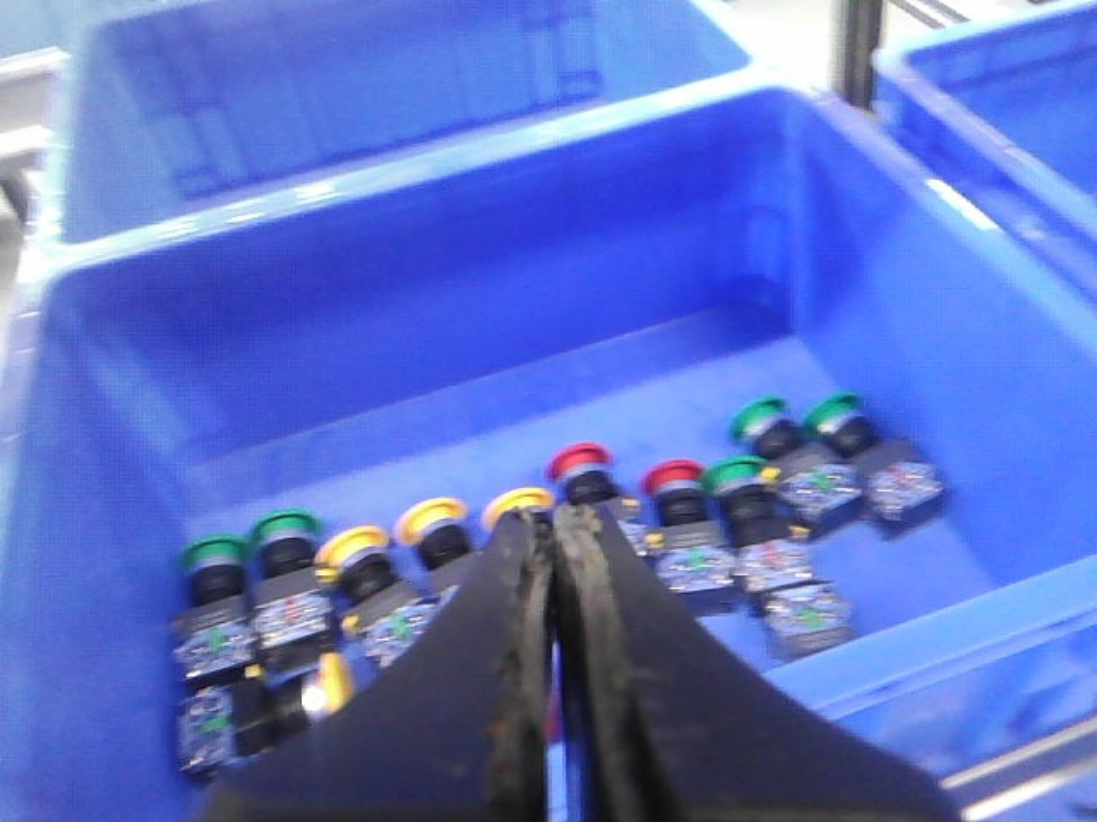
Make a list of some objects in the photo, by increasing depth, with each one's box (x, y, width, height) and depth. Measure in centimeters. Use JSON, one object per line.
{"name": "blue plastic bin", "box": [0, 72, 1097, 750], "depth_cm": 53.2}
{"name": "blue plastic bin", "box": [876, 2, 221, 294], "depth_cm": 53.4}
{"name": "blue plastic bin", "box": [43, 0, 706, 243], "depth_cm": 70.3}

